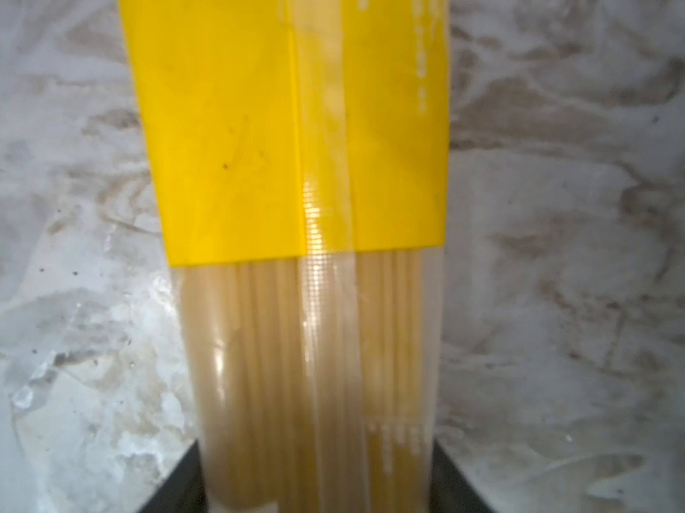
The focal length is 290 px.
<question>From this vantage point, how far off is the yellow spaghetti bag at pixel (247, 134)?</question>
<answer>6.0 cm.</answer>
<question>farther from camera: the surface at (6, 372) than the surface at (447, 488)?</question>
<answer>Yes.</answer>
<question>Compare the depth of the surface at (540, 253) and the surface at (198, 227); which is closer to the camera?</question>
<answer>The surface at (198, 227).</answer>
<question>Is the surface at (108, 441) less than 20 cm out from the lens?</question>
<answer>Yes.</answer>
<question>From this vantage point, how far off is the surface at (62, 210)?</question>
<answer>8.5 cm.</answer>
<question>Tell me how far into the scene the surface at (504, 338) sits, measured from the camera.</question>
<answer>10.1 cm.</answer>
